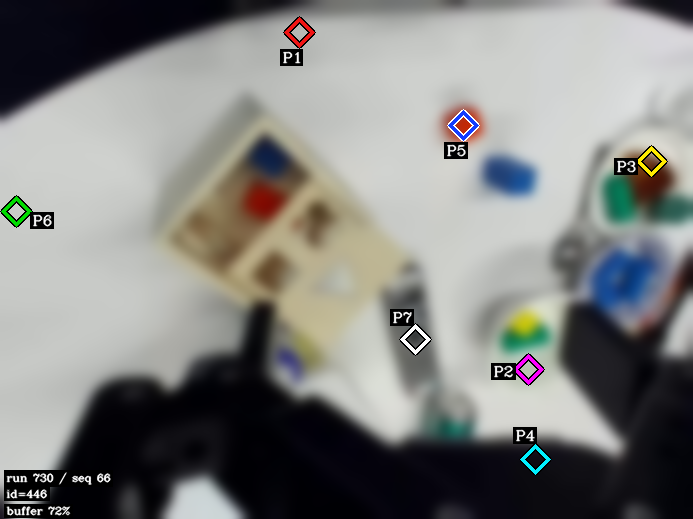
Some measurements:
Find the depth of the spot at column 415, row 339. 0.695 meters
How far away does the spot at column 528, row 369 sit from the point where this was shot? 0.763 meters
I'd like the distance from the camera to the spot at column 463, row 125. 0.577 meters
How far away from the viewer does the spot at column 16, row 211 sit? 0.517 meters
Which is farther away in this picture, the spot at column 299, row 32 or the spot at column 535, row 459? the spot at column 299, row 32
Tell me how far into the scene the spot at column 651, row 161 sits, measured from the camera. 0.693 meters
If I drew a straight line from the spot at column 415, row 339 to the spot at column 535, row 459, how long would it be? 0.608 meters
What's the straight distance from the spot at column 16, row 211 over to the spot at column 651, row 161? 0.742 meters
